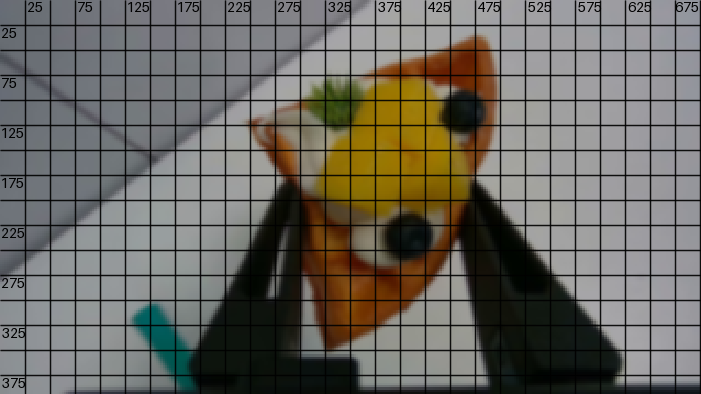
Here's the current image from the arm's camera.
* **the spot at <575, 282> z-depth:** 279 mm.
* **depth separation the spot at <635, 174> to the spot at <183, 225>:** 52 mm.
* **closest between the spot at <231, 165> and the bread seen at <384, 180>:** The bread seen at <384, 180>.
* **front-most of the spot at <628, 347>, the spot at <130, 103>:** The spot at <628, 347>.
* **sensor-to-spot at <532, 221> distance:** 302 mm.
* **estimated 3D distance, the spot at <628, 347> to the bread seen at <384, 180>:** 276 mm.
